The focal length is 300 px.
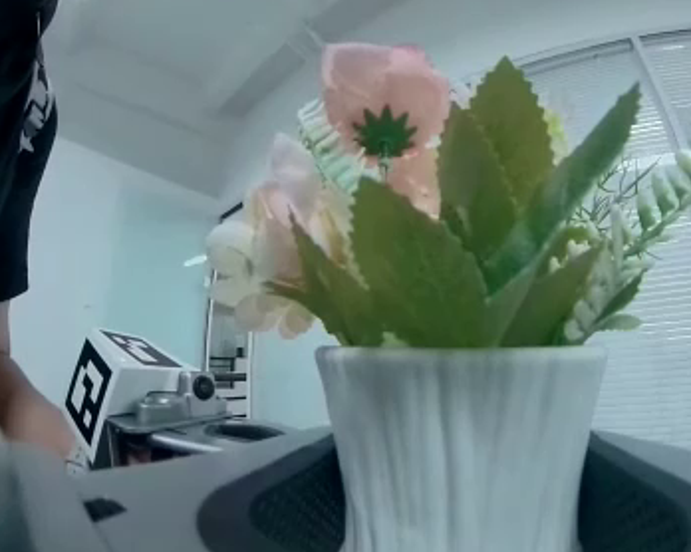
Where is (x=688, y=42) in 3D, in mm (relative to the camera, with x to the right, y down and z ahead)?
(1148, -938, 453)

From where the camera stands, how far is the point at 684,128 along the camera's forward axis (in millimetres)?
479

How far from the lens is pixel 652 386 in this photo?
48.2 cm

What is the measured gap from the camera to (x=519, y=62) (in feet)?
3.176

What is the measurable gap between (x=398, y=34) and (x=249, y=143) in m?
1.638

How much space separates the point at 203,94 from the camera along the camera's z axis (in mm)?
2728

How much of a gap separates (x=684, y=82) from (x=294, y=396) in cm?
215.9

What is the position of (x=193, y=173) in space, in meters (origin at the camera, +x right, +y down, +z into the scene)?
(-1.419, -0.903, 2.763)

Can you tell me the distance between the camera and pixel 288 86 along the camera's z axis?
254.7 cm

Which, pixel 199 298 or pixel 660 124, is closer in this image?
pixel 660 124

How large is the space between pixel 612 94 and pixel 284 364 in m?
1.924

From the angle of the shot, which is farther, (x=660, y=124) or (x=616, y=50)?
(x=616, y=50)

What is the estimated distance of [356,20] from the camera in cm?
195.3

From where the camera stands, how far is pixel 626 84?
642 mm

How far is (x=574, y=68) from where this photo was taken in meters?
0.808

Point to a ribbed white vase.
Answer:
(459,521)

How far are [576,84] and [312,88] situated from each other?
1.915 meters

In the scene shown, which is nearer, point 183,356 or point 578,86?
point 578,86
